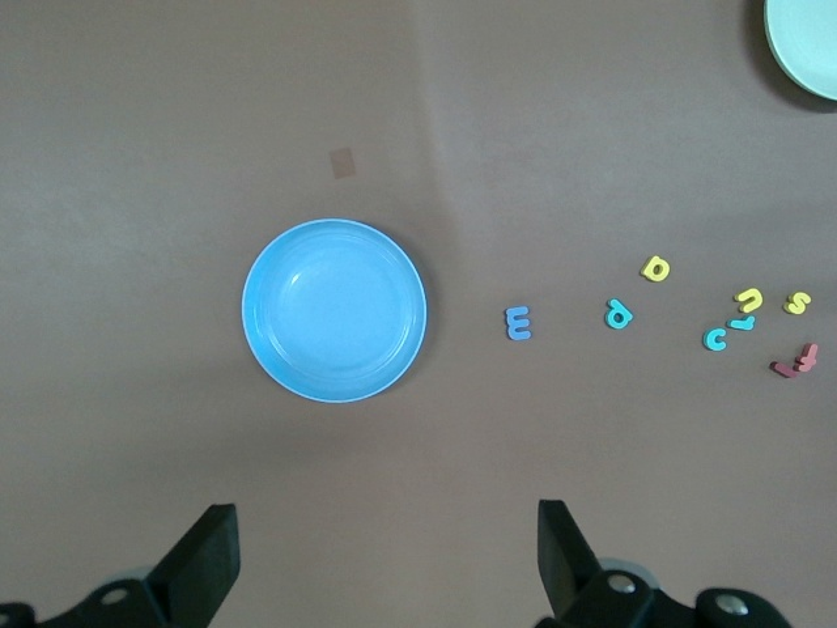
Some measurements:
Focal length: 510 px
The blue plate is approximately 7.7 inches in width.
